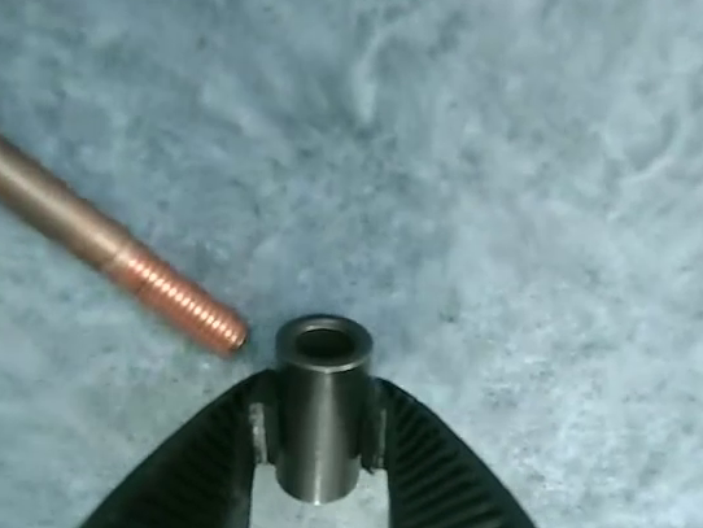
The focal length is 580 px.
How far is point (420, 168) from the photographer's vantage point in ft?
0.346

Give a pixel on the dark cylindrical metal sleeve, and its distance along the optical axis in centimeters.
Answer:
[322, 411], 10.8 centimeters

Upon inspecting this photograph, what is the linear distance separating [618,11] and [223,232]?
77 millimetres

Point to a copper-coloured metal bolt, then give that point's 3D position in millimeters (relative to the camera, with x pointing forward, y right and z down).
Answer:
(62, 218), at (106, -52, -8)

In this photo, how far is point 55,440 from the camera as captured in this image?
136mm

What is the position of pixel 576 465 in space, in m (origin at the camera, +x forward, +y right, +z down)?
(0.134, 0.052, 0.046)

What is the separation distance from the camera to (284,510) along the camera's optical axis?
0.144m

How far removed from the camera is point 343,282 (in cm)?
11.6

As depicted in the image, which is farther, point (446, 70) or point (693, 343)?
point (693, 343)

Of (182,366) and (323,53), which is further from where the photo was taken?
(182,366)

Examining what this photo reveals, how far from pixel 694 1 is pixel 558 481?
0.336ft

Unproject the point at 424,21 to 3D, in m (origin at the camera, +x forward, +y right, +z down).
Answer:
(0.095, 0.012, -0.039)

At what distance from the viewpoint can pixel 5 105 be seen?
103mm

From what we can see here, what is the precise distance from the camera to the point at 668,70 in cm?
9.7

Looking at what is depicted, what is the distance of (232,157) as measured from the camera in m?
0.106

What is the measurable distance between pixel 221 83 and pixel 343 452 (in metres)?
0.072

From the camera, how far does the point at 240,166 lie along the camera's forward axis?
0.107 metres

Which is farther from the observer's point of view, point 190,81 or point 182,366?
point 182,366

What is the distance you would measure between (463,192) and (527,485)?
75 millimetres
